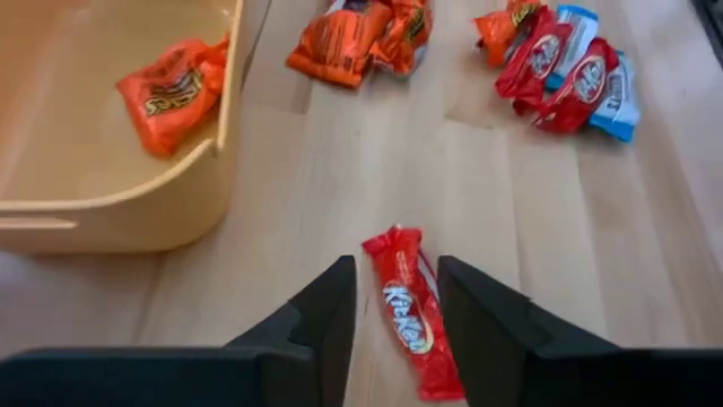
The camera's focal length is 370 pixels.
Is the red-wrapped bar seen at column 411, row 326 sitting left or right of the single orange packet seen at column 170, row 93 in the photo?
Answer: right
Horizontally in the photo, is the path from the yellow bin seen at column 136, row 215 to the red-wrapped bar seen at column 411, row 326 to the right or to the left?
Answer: right
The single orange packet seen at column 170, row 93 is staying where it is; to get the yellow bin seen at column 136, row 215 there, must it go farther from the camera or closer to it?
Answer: farther
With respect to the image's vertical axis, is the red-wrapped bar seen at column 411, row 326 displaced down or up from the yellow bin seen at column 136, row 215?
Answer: down
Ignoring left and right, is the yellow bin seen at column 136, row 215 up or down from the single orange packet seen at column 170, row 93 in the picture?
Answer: down
